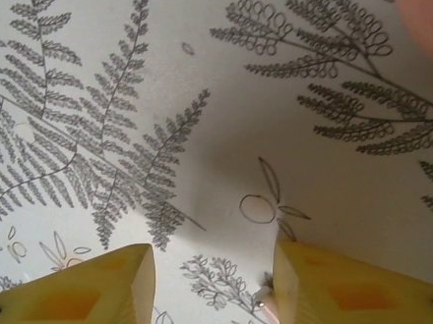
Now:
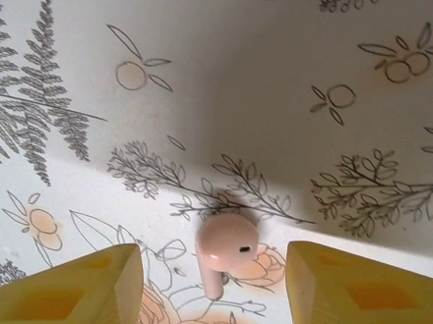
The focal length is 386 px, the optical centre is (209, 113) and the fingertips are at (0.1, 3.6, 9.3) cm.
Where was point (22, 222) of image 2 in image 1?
[56, 261]
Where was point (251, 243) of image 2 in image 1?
out of view
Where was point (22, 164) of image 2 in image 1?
[84, 219]
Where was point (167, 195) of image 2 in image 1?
[233, 314]
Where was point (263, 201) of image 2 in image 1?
out of view
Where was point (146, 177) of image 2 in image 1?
[219, 290]
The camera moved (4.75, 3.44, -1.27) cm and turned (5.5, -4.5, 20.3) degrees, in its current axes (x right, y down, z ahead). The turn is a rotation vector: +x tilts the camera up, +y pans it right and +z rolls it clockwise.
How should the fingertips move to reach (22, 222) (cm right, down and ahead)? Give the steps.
In image 1: (56, 261)
Lens distortion: small
Without the rotation = (56, 261) rotated by (-5.5, 4.5, -20.3) degrees = (151, 341)
Shift in x = 151 - 22 = 129 px
Pixels from centre = 151 - 209 = -58 px
Depth = (focal length · move right - pixels from centre · move ahead) / shift = (386 · 4.75 - (-58) · (-1.27)) / 129 = (1833.5 - 73.66) / 129 = 1759.84 / 129 = 13.6 cm
Right of the camera = (x - centre x) · depth / focal length = (22 - 209) · 13.6 / 386 = -6.6 cm
Down from the camera = (y - centre y) · depth / focal length = (222 - 113) · 13.6 / 386 = 3.8 cm
From the fingertips = (right, down, depth) - fingertips = (-6.6, 3.8, 13.6) - (0.1, 3.6, 9.3) = (-6.7, 0.2, 4.3) cm
Between the fingers? no
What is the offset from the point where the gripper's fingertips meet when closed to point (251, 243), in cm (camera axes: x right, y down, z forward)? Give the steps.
In image 1: out of view, so can't triangulate
Depth by eye ≈ 10.4 cm
Right of the camera = (x - centre x) · depth / focal length = (251 - 209) · 10.4 / 386 = 1.1 cm
Down from the camera = (y - centre y) · depth / focal length = (243 - 113) · 10.4 / 386 = 3.5 cm
From the fingertips = (right, down, depth) - fingertips = (1.1, 3.5, 10.4) - (0.1, 3.6, 9.3) = (1.0, -0.1, 1.1) cm
Between the fingers? maybe
